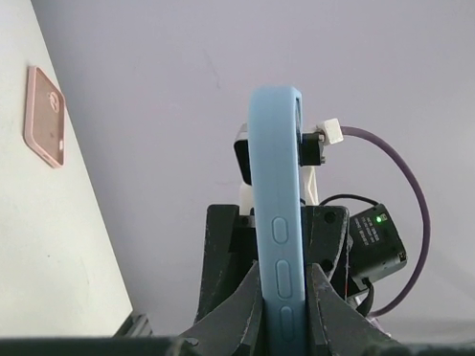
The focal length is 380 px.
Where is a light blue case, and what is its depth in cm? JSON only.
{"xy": [275, 107], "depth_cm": 8.5}
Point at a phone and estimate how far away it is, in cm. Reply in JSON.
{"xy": [45, 104], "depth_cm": 61.3}
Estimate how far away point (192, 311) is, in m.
0.851
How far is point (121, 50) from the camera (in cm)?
73.8
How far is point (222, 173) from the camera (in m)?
0.799
